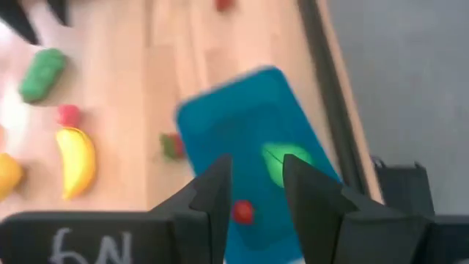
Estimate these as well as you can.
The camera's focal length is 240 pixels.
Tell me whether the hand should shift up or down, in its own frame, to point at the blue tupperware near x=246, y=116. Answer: The gripper should go down.
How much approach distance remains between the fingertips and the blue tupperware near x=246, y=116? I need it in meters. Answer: That'd be 0.202 m.
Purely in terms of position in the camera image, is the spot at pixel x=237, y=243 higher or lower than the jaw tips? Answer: In the camera image, the spot at pixel x=237, y=243 appears lower than the jaw tips.
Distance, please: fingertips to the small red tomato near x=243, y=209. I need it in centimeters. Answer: 18.7 cm from the fingertips.
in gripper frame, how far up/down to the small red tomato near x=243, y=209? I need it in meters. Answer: Move 0.129 m down.
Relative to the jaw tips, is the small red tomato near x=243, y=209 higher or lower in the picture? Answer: The small red tomato near x=243, y=209 is lower in the picture.
